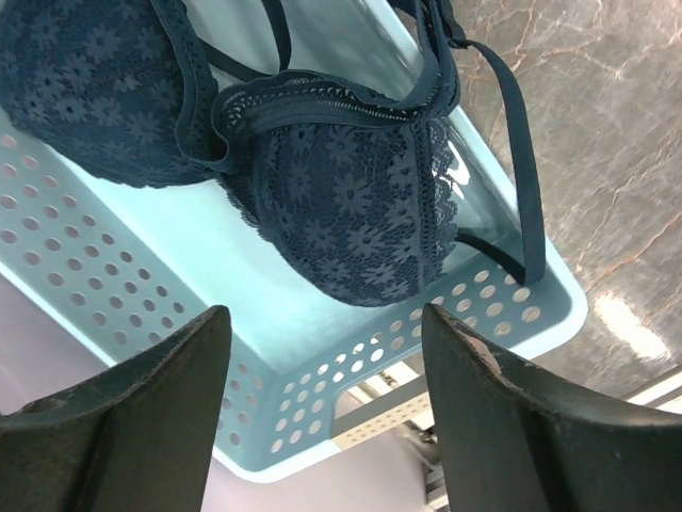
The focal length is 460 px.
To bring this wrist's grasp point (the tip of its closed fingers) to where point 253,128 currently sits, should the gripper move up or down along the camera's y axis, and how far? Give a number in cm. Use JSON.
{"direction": "up", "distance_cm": 7.6}

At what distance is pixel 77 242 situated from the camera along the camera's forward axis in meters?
0.257

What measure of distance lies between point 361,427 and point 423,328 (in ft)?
0.381

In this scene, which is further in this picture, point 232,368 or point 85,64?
point 232,368

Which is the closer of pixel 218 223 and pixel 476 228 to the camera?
pixel 476 228

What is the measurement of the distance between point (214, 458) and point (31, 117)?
0.215m

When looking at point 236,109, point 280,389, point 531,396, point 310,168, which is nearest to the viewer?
point 531,396

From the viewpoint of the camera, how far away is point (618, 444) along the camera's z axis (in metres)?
0.048

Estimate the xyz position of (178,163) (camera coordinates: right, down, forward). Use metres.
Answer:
(-0.086, -0.049, 0.241)

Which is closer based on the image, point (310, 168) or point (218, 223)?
point (310, 168)

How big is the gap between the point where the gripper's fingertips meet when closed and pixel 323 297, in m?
0.155

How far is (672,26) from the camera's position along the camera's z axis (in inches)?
8.52

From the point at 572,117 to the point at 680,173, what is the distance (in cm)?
6.6

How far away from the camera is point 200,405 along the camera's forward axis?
4.38 inches

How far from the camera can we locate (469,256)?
10.62 inches

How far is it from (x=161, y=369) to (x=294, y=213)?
12.0 cm

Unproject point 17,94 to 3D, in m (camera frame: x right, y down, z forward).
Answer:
(-0.171, -0.085, 0.238)

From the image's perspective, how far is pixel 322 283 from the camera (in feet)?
0.725

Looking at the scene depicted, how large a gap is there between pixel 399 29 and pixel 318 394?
210mm

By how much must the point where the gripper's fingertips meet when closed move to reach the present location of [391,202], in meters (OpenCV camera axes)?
(0.026, -0.041, 0.037)

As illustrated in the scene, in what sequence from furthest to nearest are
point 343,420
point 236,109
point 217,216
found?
point 217,216 > point 343,420 > point 236,109

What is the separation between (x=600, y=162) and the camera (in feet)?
0.813

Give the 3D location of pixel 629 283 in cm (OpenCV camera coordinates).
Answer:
(17.2, 1.6, 27.7)

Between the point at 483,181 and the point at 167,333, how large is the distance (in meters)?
0.202

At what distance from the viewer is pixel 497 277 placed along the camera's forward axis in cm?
23.5

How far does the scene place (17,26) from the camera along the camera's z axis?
0.226m

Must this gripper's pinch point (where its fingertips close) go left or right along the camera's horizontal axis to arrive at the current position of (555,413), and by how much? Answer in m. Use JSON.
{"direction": "right", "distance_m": 0.036}
